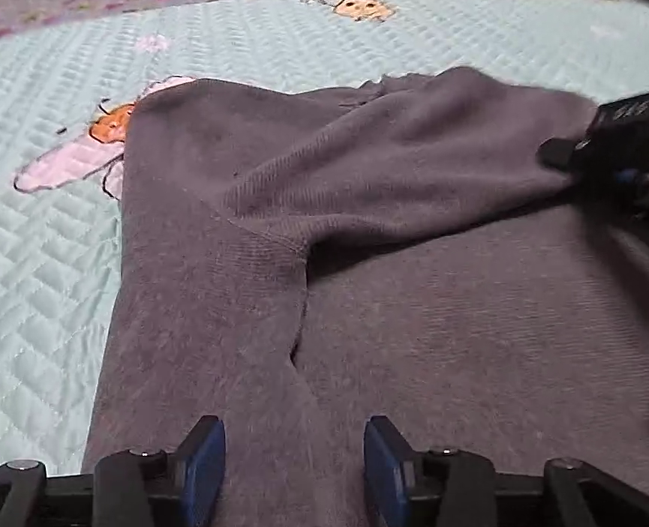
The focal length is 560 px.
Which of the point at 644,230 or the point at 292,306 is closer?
the point at 292,306

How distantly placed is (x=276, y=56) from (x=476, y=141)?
267mm

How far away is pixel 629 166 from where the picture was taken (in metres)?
0.239

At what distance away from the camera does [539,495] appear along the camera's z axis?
91 millimetres

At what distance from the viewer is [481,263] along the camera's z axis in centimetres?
24.5

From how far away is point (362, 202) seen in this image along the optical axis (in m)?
0.259

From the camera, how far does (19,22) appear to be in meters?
0.742

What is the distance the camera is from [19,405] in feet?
0.635

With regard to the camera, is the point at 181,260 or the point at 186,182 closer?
the point at 181,260

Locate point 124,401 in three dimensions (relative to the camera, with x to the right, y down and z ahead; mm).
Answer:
(-68, 47, 177)

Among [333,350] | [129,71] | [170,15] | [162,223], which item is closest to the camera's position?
[333,350]

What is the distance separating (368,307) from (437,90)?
6.49 inches

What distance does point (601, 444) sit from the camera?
6.83 inches

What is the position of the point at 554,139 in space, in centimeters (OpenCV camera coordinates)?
(12.9, -7.0, 28.9)

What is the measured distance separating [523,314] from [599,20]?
2.154 feet

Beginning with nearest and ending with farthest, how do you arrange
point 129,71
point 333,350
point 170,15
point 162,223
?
point 333,350, point 162,223, point 129,71, point 170,15

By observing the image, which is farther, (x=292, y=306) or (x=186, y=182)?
(x=186, y=182)

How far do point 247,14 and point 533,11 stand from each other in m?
0.383

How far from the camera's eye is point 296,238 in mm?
229

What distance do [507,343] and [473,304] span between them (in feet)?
0.075

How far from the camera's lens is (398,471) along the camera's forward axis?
104 millimetres

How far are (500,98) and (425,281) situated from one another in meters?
0.160

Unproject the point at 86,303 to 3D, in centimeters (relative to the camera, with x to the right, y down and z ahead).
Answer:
(-10.9, 1.8, 24.0)
